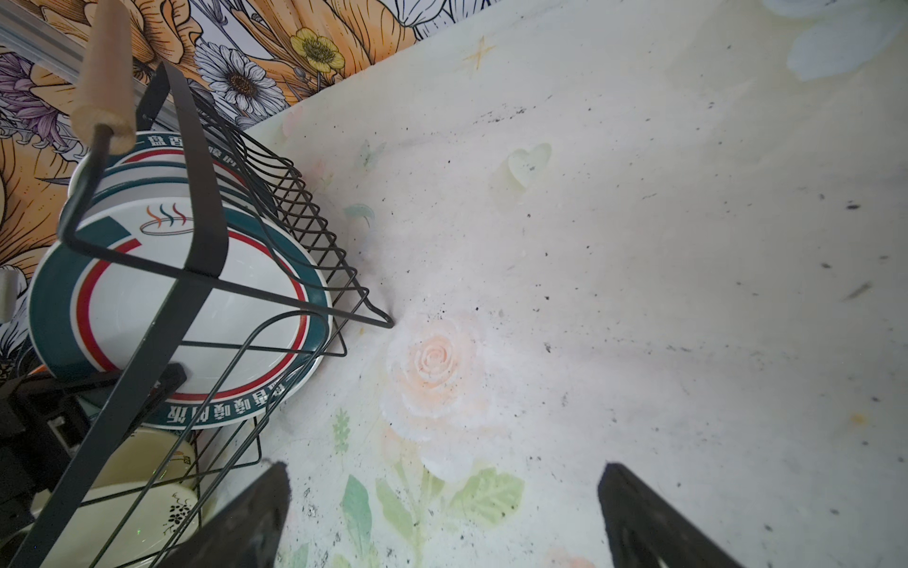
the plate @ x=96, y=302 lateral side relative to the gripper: Left.
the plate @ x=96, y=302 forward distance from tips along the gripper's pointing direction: 5.7 inches.
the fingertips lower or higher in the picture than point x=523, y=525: Higher.
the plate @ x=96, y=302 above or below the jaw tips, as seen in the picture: Above.
